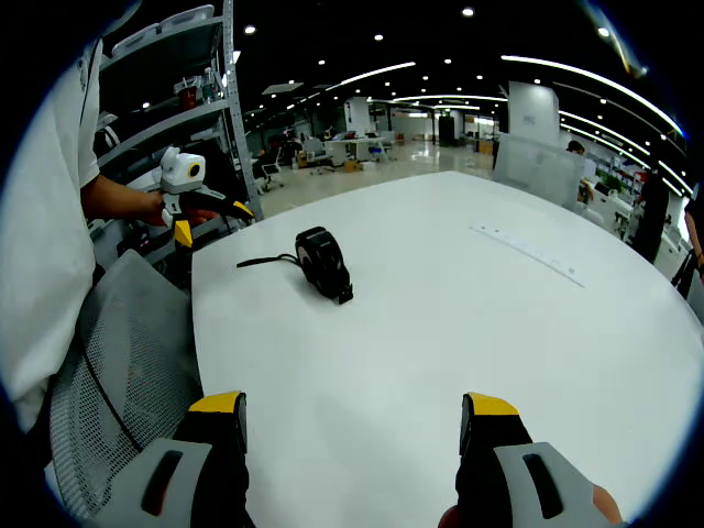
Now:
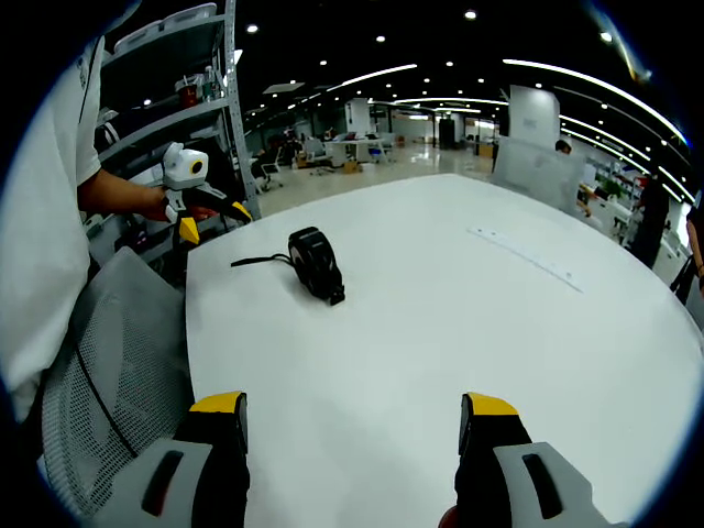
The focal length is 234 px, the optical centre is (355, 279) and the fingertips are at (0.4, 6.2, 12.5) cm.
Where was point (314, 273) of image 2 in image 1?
[321, 272]
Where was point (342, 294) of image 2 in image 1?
[350, 293]
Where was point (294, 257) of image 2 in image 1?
[301, 257]
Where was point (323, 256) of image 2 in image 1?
[331, 256]
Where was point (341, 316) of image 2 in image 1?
[347, 314]
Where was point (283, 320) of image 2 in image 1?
[289, 320]
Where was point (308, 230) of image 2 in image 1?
[315, 230]
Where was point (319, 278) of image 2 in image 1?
[327, 277]
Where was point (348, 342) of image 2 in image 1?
[356, 340]
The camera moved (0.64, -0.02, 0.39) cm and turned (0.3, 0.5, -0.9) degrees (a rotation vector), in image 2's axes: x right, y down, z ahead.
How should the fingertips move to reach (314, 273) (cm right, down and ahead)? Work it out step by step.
Match in image 1: (321, 272)
Lens distortion: small
Without the rotation = (321, 272) rotated by (-0.3, -0.5, 0.9) degrees = (319, 273)
Shift in x = 319 - 314 = 5 px, too small to triangulate
Depth ≈ 30.9 cm
Right of the camera = (x - centre x) × depth / focal length = (314 - 355) × 30.9 / 234 = -5.4 cm
Down from the camera = (y - centre y) × depth / focal length = (273 - 279) × 30.9 / 234 = -0.8 cm
From the fingertips = (right, down, depth) - fingertips = (-5.4, -0.8, 30.9) - (0.4, 6.2, 12.5) = (-5.8, -7.0, 18.4) cm
Between the fingers? no
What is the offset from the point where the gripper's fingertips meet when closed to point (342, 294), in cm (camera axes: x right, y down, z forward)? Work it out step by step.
Match in image 1: (350, 293)
Lens distortion: small
Without the rotation = (350, 293) rotated by (-0.3, -0.5, 0.9) degrees = (348, 294)
Shift in x = 348 - 342 = 6 px, too small to triangulate
Depth ≈ 31.2 cm
Right of the camera = (x - centre x) × depth / focal length = (342 - 355) × 31.2 / 234 = -1.7 cm
Down from the camera = (y - centre y) × depth / focal length = (294 - 279) × 31.2 / 234 = 2.0 cm
From the fingertips = (right, down, depth) - fingertips = (-1.7, 2.0, 31.2) - (0.4, 6.2, 12.5) = (-2.1, -4.2, 18.7) cm
Between the fingers? no
